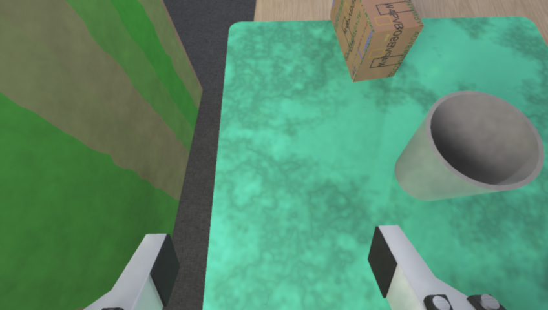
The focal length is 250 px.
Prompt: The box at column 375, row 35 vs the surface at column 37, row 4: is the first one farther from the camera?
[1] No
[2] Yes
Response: 1

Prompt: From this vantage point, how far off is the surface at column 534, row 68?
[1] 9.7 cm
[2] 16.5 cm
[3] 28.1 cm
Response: 3

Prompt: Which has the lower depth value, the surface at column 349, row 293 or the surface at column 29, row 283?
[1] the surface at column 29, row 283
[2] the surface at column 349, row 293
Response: 2

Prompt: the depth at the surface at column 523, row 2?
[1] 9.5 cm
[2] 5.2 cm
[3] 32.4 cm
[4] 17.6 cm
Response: 3

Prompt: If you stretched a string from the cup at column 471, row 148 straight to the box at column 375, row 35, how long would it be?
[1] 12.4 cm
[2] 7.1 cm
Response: 1

